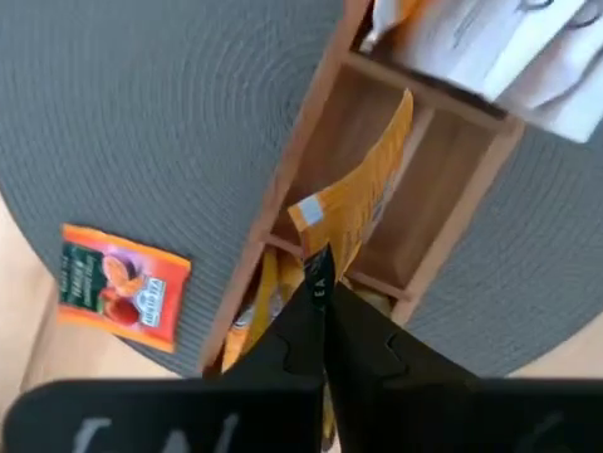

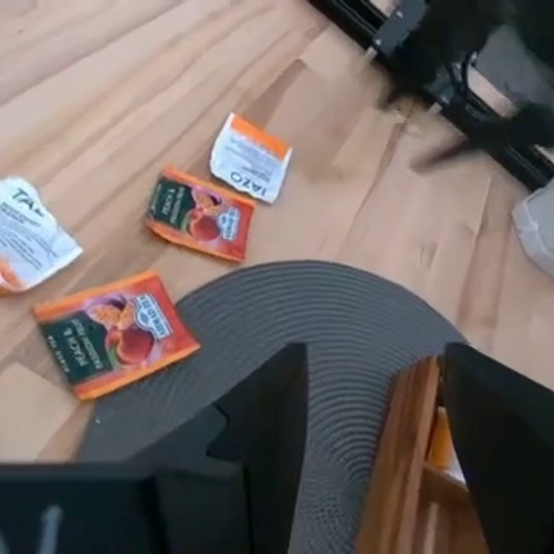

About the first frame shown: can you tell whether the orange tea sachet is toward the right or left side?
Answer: left
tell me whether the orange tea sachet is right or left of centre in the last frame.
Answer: left
